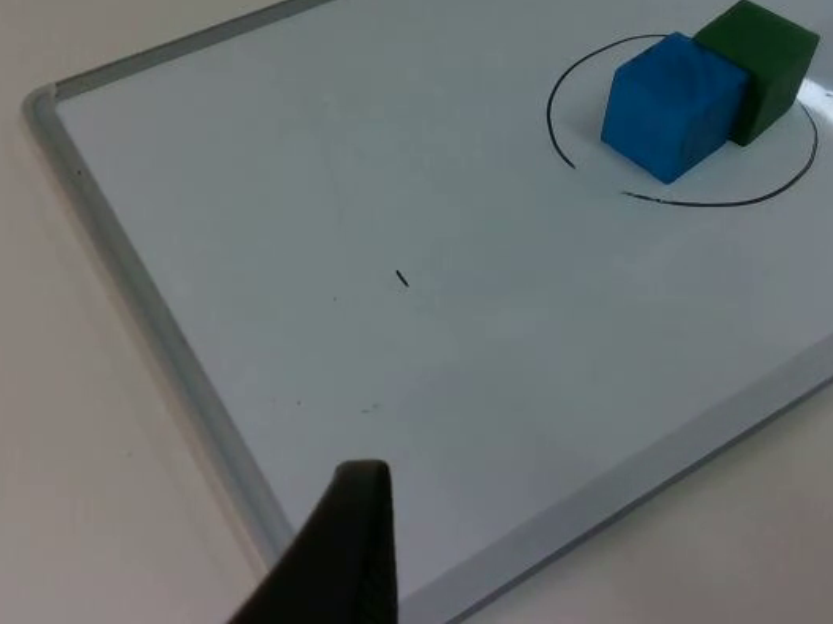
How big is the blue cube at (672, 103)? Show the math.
True size: about 6.8 cm
Endpoints: (636, 164), (704, 50)
Size in the image = sqrt((704 - 636)^2 + (164 - 50)^2) = 133 px
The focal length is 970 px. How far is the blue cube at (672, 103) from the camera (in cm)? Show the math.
Distance from the camera = focal length * true size / size in the image = 970 * 6.8 / 133 = 49.6 cm
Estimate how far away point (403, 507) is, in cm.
40.5
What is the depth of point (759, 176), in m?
0.53
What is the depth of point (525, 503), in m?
0.41
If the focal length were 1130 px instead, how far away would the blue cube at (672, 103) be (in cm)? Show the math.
Distance from the camera = focal length * true size / size in the image = 1130 * 6.8 / 133 = 57.8 cm
